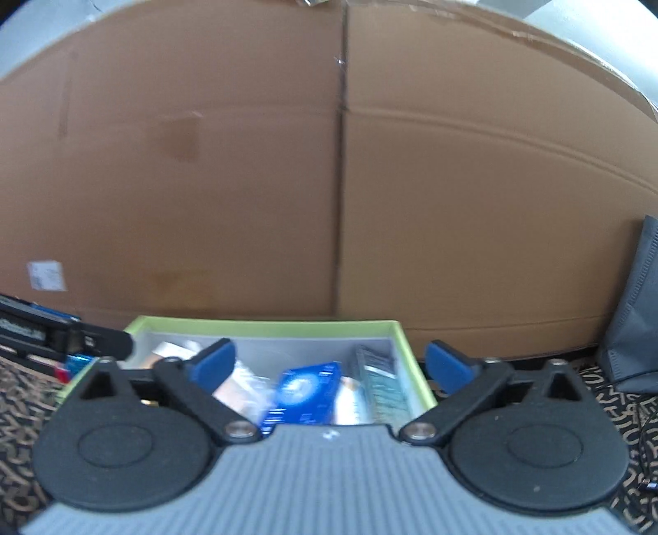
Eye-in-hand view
Question: How much is the distance from the spot at (293, 331) to the spot at (301, 259) in millimeters? Answer in a sentence.
Answer: Measured in 3D, the distance from the spot at (293, 331) to the spot at (301, 259) is 73 mm.

Question: camera to the spot at (342, 199) distance pls
(Unit: millimeters) Answer in a sentence.
Answer: The spot at (342, 199) is at a depth of 285 mm.

Question: At what distance from the camera does the spot at (363, 138) appear in millimeters? Answer in a sentence.
Answer: The spot at (363, 138) has a depth from the camera of 269 mm.

Question: Looking at this photo, what's the depth of the spot at (291, 132) in millimeters? Answer in a sentence.
Answer: The distance between the camera and the spot at (291, 132) comes out to 268 mm.

